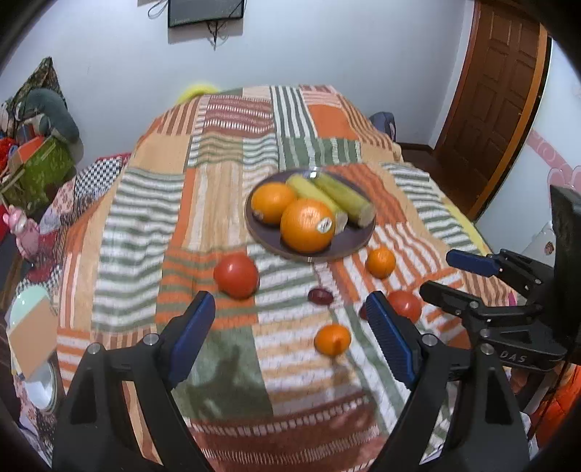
From the camera, how far is the point at 363,272 (metres)? Answer in JSON. Answer: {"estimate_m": 0.263}
From the camera, how far is the point at 310,347 (metres)? Answer in JSON. Answer: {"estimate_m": 0.200}
From the camera, how far is the point at 421,138 (metres)? Answer in JSON. Answer: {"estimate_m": 1.819}
From the camera, how far is the point at 244,157 (metres)? Answer in JSON. Answer: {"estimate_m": 0.427}
From the camera, how far is the point at 299,51 (metres)? Answer in JSON. Answer: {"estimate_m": 1.001}
From the camera, how far is the point at 336,311 (metres)? Answer in JSON. Answer: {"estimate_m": 0.229}
